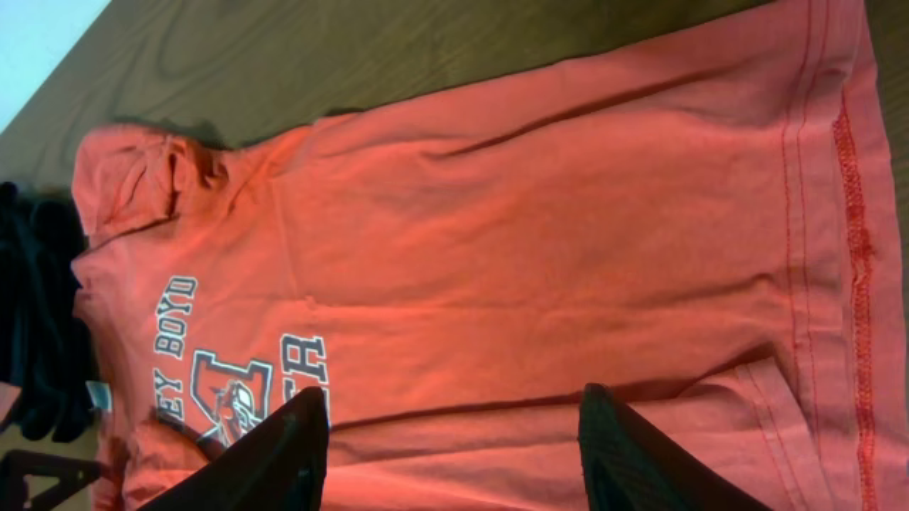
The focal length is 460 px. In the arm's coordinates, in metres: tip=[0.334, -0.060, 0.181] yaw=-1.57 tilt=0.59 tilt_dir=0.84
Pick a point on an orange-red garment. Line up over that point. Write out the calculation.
Orange-red garment: at (604, 219)
Where the gripper would land: (598, 300)
Gap right in the picture ≈ 0.002 m
Gap up in the picture ≈ 0.046 m
Picture right, in the arm's axes = (cos(yaw), sin(yaw)) = (cos(-1.57), sin(-1.57)) = (0.001, -1.000)
Picture up, in the arm's axes = (-sin(yaw), cos(yaw)) = (1.000, 0.001)
Move = gap right · picture right + gap up · picture up = 0.002 · (0.001, -1.000) + 0.046 · (1.000, 0.001) = (0.046, -0.002) m
Goal = tip + move = (0.334, -0.060) + (0.046, -0.002) = (0.380, -0.062) m
Distance to move = √(0.046² + (-0.002)²) = 0.046 m
Already lined up (within 0.02 m)? 0.046 ≥ 0.02, so no
